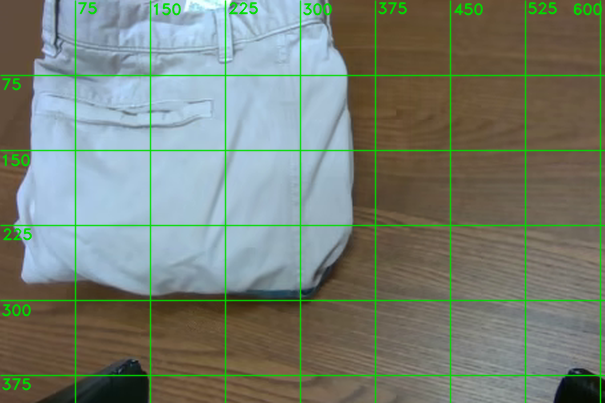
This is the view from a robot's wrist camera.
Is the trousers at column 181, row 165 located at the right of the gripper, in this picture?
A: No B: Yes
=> A
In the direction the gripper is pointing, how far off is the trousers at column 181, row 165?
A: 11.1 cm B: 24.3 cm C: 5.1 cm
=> B
